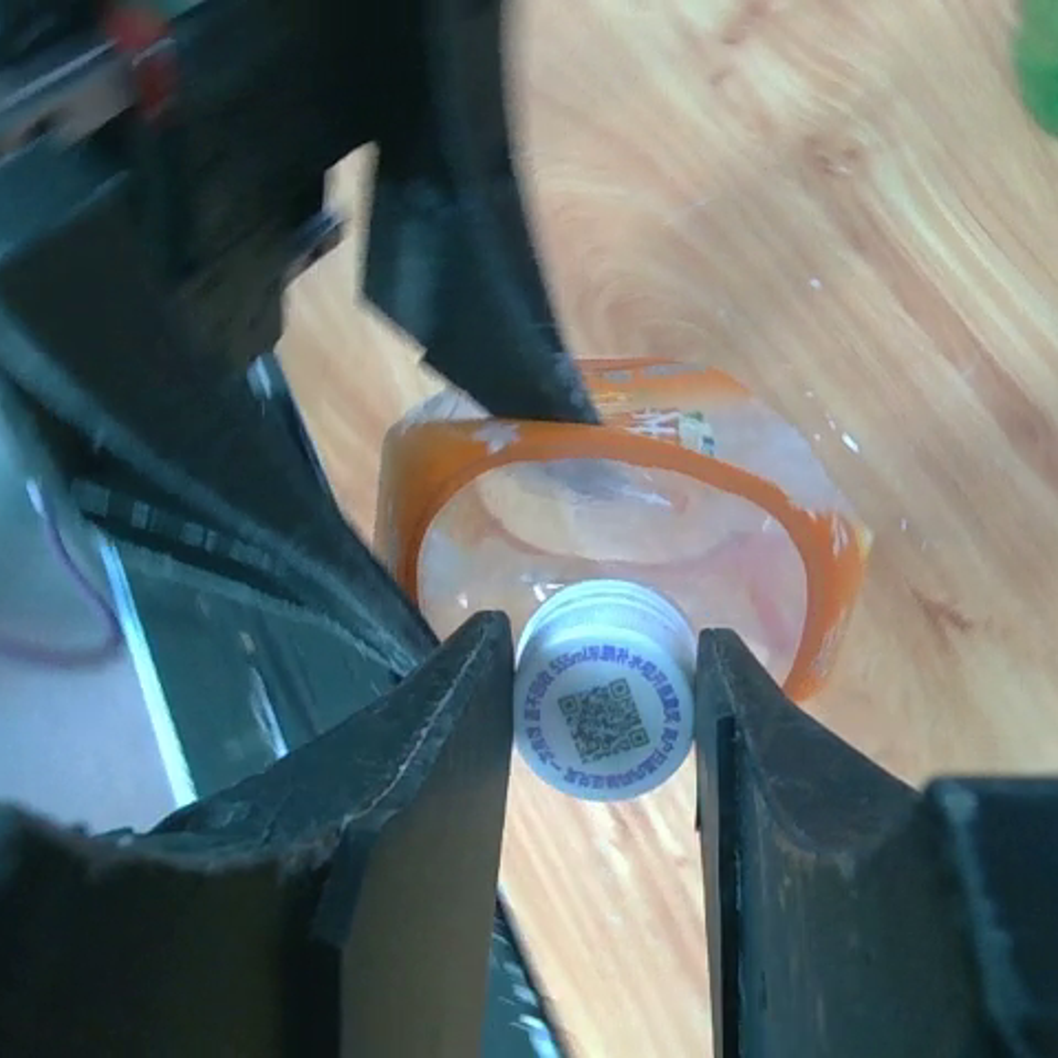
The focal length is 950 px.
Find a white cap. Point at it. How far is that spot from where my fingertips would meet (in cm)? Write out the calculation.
Where the fingertips would meet: pixel (605, 638), depth ≈ 14.9 cm
White cap: pixel (602, 644), depth ≈ 13.8 cm
Forward = object depth - fingertip depth = 13.8 - 14.9 = -1.1 cm
Right of the fingertips ≈ 0.0 cm
Down from the fingertips ≈ 0.0 cm
Total distance = sqrt(forward^2 + right^2 + down^2) = sqrt((-1.1)^2 + 0.0^2 + 0.0^2) = 1.1 cm
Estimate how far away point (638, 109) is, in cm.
43.8
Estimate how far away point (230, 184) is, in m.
0.15
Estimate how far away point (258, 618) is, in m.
0.45
